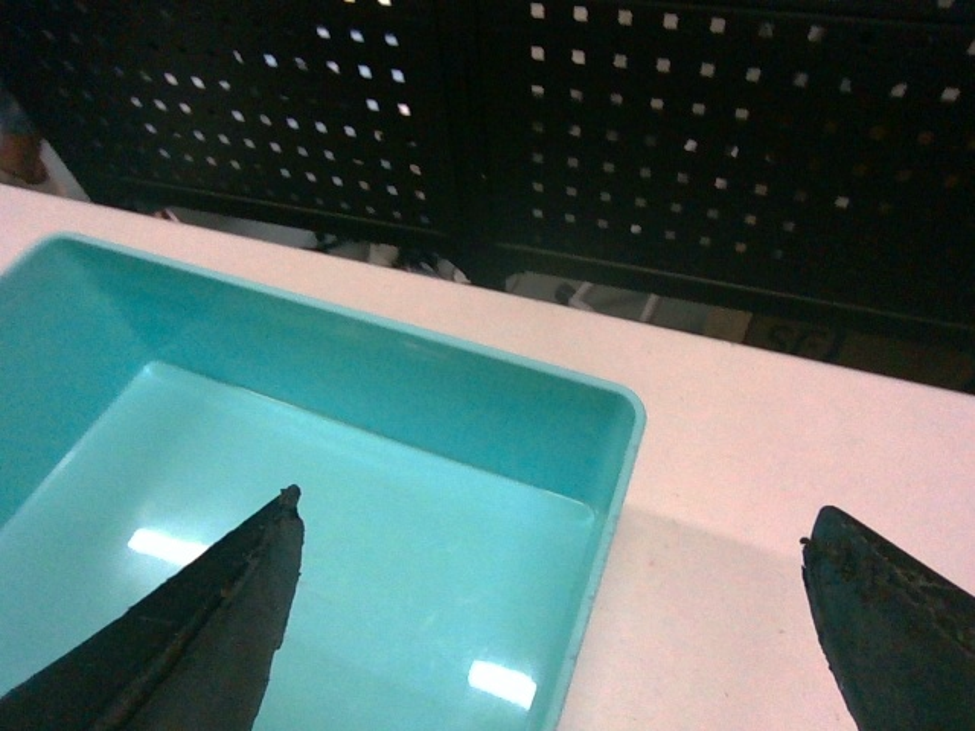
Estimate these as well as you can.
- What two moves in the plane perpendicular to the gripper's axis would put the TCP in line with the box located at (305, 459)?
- 12.1 cm to the left, 14.3 cm down.
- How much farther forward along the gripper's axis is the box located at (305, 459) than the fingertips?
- 20.1 cm.
